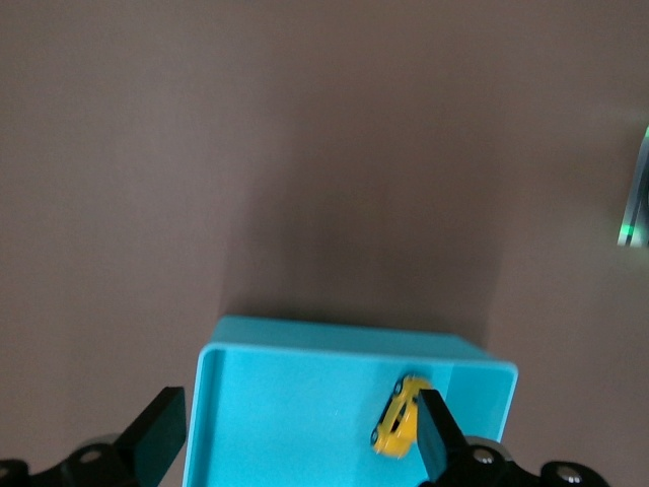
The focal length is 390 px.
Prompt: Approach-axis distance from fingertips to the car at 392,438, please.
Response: Approximately 0.260 m.

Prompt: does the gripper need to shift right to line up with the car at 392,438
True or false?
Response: True

